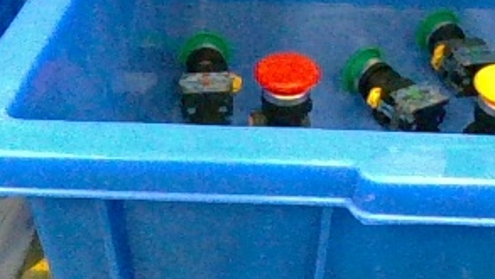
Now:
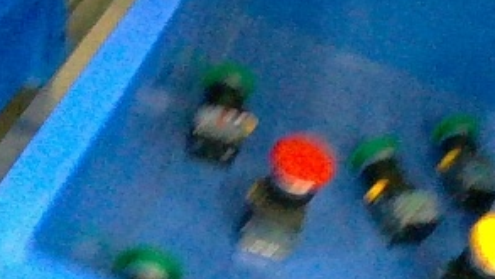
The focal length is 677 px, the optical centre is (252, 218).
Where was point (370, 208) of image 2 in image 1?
[376, 115]
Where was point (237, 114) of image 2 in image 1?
[219, 72]
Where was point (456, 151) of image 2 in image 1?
[445, 42]
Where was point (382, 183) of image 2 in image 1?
[379, 88]
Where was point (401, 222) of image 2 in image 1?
[408, 112]
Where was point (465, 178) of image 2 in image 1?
[461, 63]
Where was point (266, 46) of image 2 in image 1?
[234, 21]
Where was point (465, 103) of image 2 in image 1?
[442, 9]
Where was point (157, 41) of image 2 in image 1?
out of view
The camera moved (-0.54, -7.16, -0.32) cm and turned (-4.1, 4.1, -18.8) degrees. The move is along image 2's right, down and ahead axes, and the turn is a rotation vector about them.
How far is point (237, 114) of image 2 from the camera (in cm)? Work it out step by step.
Match in image 1: (219, 72)
Lens distortion: small
Without the rotation = (219, 72) rotated by (4.1, -4.1, 18.8) degrees = (228, 10)
Disparity in y = 10 - 114 = -104 px
Pixels from centre = 10 - 218 = -208 px
Depth = (focal length × move down - pixels from centre × move ahead) / disparity = (677 × (-7.16) - (-208) × (-0.32)) / (-104) = (-4847.32 - 66.56) / (-104) = -4913.88 / (-104) = 47.2 cm
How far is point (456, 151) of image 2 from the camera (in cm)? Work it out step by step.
Match in image 1: (445, 42)
Lens distortion: small
Without the rotation = (445, 42) rotated by (4.1, -4.1, 18.8) degrees = (451, 59)
Disparity in y = 59 - 151 = -92 px
Pixels from centre = 59 - 218 = -159 px
Depth = (focal length × move down - pixels from centre × move ahead) / disparity = (677 × (-7.16) - (-159) × (-0.32)) / (-92) = (-4847.32 - 50.88) / (-92) = -4898.2 / (-92) = 53.2 cm
